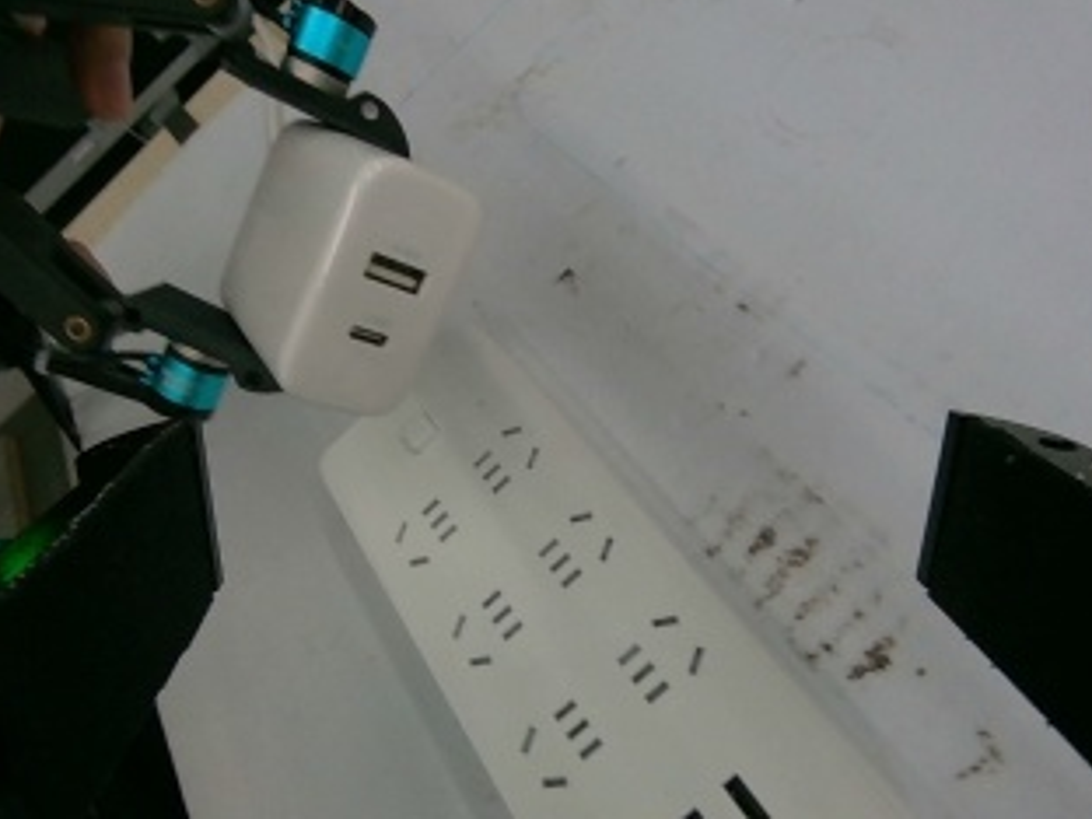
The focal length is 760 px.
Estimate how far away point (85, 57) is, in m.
0.19
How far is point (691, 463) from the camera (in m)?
0.26
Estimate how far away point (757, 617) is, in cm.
23.5
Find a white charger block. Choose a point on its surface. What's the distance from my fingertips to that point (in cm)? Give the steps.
Where the fingertips would meet: pixel (545, 442), depth ≈ 11.2 cm
White charger block: pixel (355, 239), depth ≈ 13.2 cm
Forward = object depth - fingertip depth = 13.2 - 11.2 = 2.0 cm
Right of the fingertips ≈ -3.1 cm
Down from the fingertips ≈ -3.4 cm
Straight-line distance = √(forward² + right² + down²) = √(2.0² + (-3.1)² + (-3.4)²) = 5.0 cm
